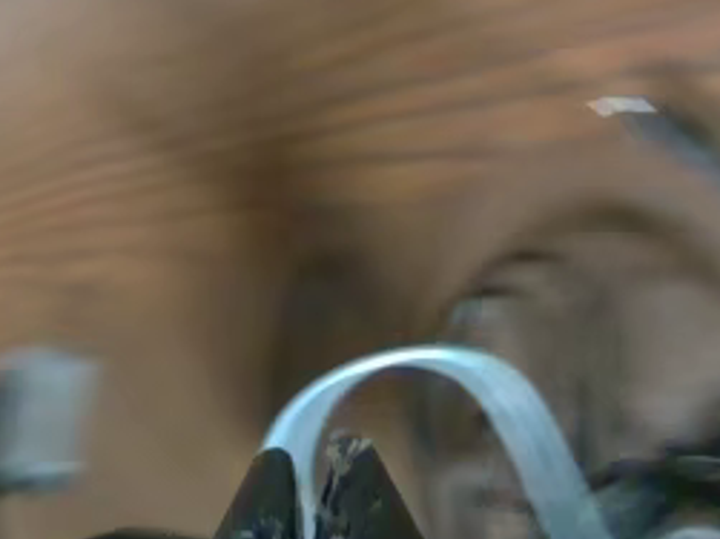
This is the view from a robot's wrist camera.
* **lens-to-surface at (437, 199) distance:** 356mm.
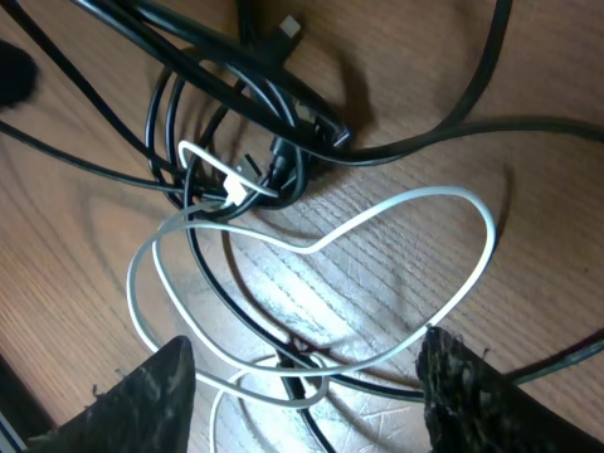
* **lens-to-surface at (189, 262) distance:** 231mm.
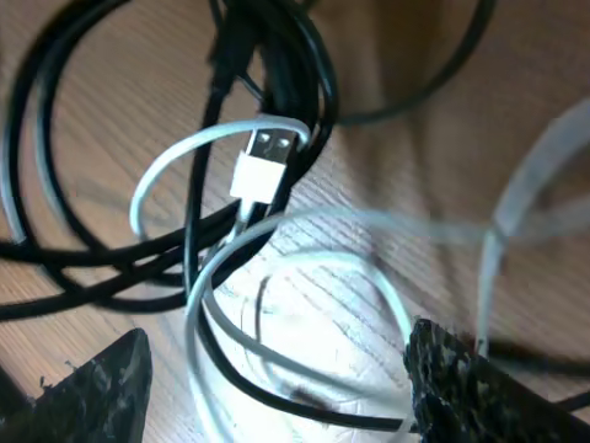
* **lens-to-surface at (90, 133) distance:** 239mm.
